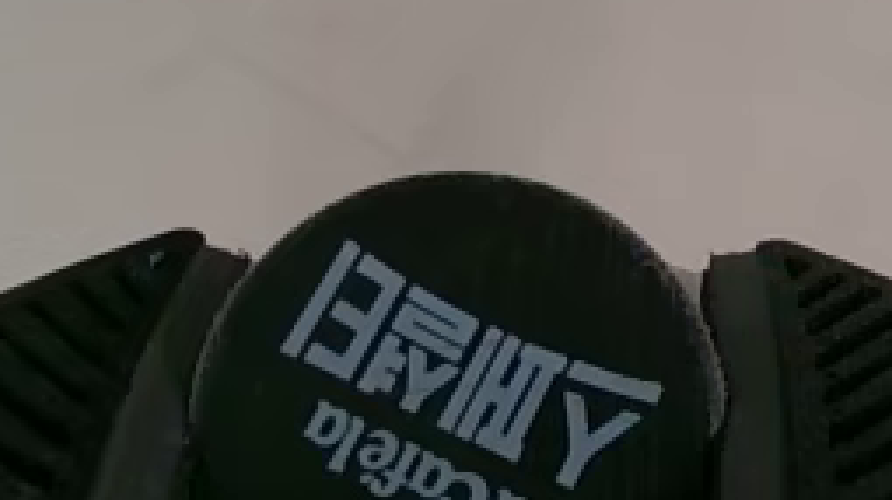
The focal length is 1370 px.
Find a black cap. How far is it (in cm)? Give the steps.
Pixel: (452, 396)
Edge pixels: (201, 442), (708, 442)
Apparent size = 708 - 201 = 507 px
Actual size ~ 3.6 cm
Distance = focal length * actual size / apparent size = 1370 * 3.6 / 507 = 9.7 cm
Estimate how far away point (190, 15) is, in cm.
30.5
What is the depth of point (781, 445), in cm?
9.6
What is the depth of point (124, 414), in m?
0.10
